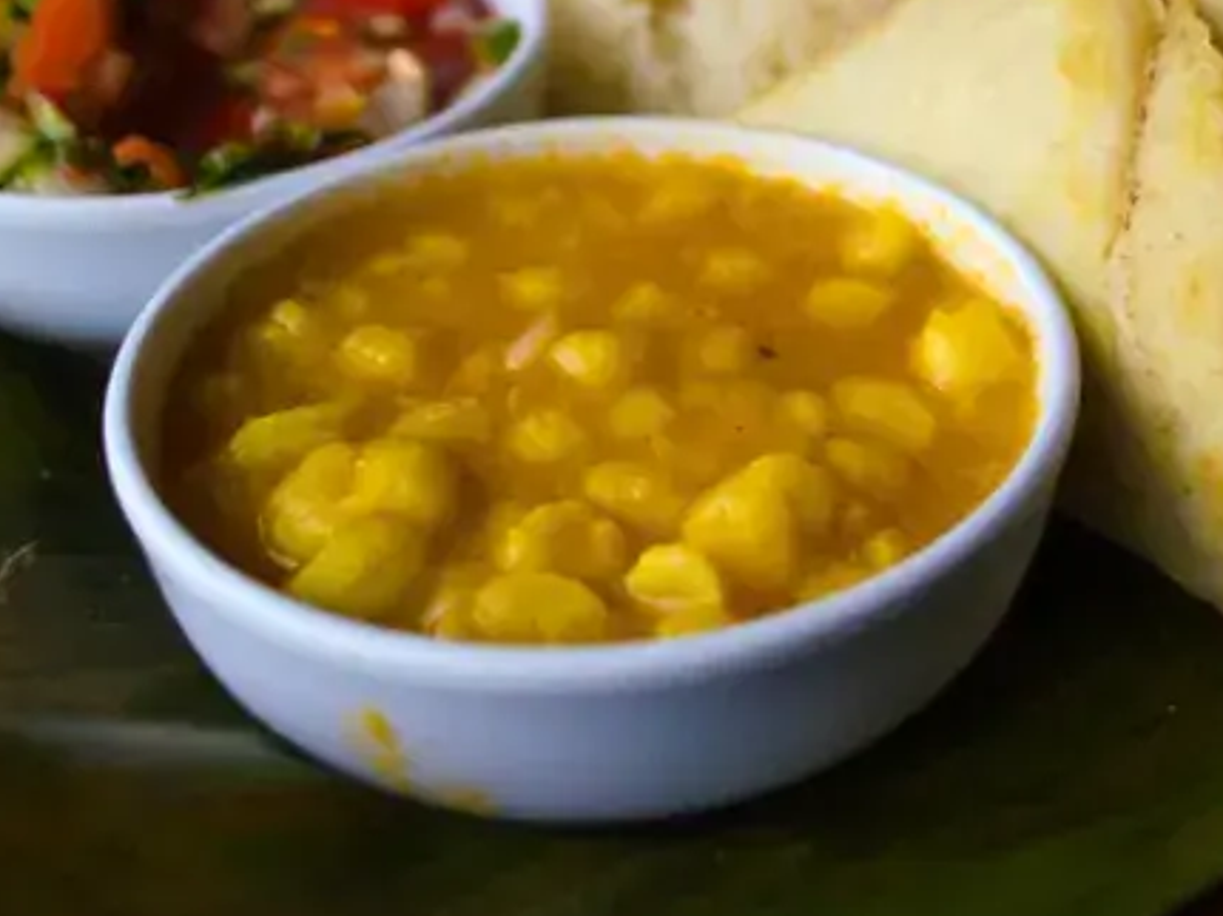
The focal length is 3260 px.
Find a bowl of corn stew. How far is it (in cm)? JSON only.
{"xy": [598, 462], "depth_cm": 36.3}
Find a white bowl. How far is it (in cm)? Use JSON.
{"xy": [598, 689], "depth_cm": 33.1}
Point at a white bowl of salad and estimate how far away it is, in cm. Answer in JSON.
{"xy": [163, 95], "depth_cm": 45.9}
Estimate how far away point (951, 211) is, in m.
0.395
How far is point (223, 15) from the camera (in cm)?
47.9
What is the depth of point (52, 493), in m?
0.397
